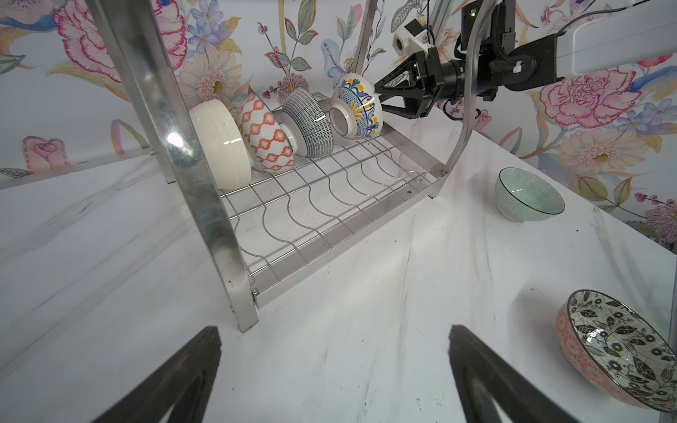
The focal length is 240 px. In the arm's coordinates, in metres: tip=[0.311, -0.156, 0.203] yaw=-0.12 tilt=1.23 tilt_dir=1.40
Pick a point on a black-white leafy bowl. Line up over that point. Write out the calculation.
Black-white leafy bowl: pixel (614, 348)
Where the gripper would land: (306, 406)
Offset right in the image ≈ 0.391 m
Offset up in the image ≈ 0.055 m
Image right, in the arm's axes = (cos(yaw), sin(yaw)) = (cos(-0.12), sin(-0.12)) = (0.993, -0.120)
Image up, in the arm's axes = (-sin(yaw), cos(yaw)) = (0.120, 0.993)
Move = offset right × image right + offset up × image up = 0.391 × (0.993, -0.120) + 0.055 × (0.120, 0.993) = (0.395, 0.008) m
Goal = tip + move = (0.311, -0.156) + (0.395, 0.008) = (0.706, -0.148) m
Length of the move = √(0.395² + 0.008²) = 0.395 m
Lined up before moving (within 0.02 m)? 0.395 ≥ 0.02, so no
